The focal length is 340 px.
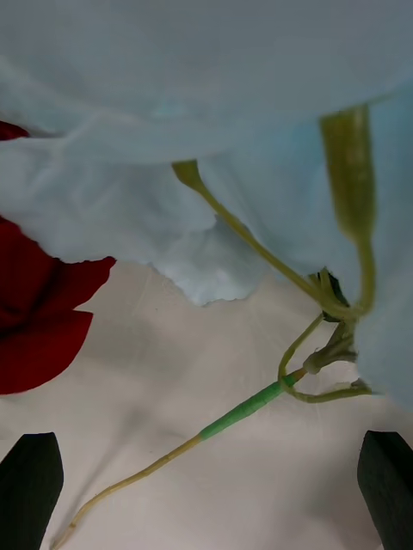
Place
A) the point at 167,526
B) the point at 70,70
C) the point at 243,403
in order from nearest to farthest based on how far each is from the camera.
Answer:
the point at 70,70 < the point at 243,403 < the point at 167,526

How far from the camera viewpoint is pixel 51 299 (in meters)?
0.13

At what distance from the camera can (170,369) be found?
0.451ft

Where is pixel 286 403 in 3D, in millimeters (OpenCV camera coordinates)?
(34, 52, 137)

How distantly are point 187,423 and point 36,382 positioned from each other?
0.07 m

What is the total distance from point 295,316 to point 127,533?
0.525ft

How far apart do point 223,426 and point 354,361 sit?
0.202ft

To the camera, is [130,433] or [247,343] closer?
[247,343]

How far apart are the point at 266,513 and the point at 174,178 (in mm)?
164

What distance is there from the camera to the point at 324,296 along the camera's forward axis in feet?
0.35

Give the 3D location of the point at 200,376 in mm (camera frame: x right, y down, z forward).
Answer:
(0, 41, 137)

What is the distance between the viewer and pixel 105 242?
10.7 cm

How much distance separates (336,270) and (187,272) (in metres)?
0.05

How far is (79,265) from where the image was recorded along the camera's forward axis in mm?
125

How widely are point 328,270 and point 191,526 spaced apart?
157mm

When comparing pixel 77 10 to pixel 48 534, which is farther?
pixel 48 534

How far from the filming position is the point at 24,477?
0.08 metres

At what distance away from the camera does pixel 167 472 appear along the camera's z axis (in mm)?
161

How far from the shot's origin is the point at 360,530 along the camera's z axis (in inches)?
6.33

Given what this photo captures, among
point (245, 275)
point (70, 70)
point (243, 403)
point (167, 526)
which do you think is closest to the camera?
point (70, 70)

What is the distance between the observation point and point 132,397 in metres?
0.15

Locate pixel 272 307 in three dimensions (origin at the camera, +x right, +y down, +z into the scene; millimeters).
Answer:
(25, 11, 122)

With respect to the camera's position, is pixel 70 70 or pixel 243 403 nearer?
pixel 70 70
